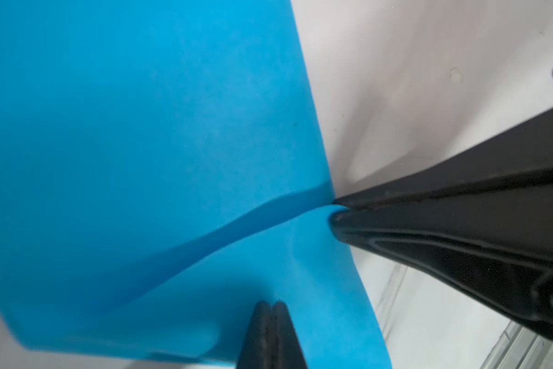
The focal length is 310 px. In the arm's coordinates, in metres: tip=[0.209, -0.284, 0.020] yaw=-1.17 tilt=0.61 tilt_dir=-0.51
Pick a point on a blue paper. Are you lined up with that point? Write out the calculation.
Blue paper: at (71, 69)
Going straight down, the gripper lands at: (251, 303)
Offset right in the image ≈ -0.047 m
Offset up in the image ≈ 0.070 m
Image right, in the arm's axes = (cos(yaw), sin(yaw)) = (cos(-1.17), sin(-1.17)) = (0.390, -0.921)
Image up, in the arm's axes = (-sin(yaw), cos(yaw)) = (0.921, 0.390)
Move = offset right × image right + offset up × image up = -0.047 × (0.390, -0.921) + 0.070 × (0.921, 0.390) = (0.046, 0.071) m
New position = tip + move = (0.209, -0.284) + (0.046, 0.071) = (0.255, -0.213) m
Length of the move = √(0.046² + 0.071²) = 0.085 m
Lined up (within 0.02 m)? 0.085 ≥ 0.02, so no
